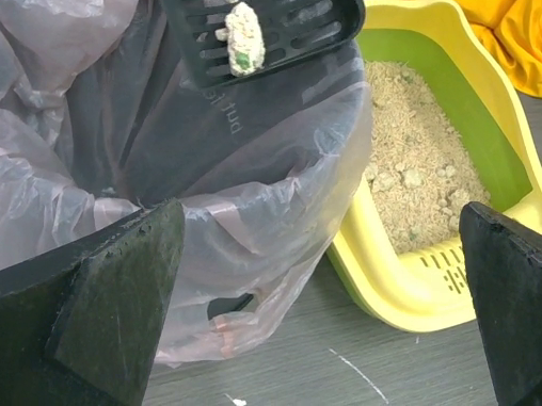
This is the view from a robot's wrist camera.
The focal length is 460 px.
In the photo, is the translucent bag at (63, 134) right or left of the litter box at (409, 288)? Left.
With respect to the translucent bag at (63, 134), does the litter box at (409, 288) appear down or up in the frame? Down.
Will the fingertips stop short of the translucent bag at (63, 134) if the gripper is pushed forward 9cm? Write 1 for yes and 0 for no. 1
